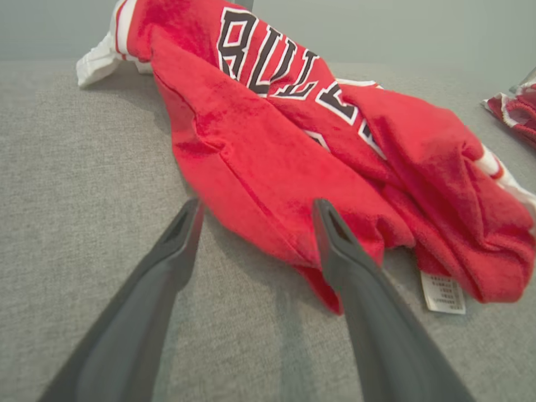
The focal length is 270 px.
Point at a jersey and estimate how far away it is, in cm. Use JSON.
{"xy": [294, 146], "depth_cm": 15.1}
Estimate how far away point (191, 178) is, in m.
0.153
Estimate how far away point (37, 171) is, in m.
0.147
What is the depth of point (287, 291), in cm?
13.0
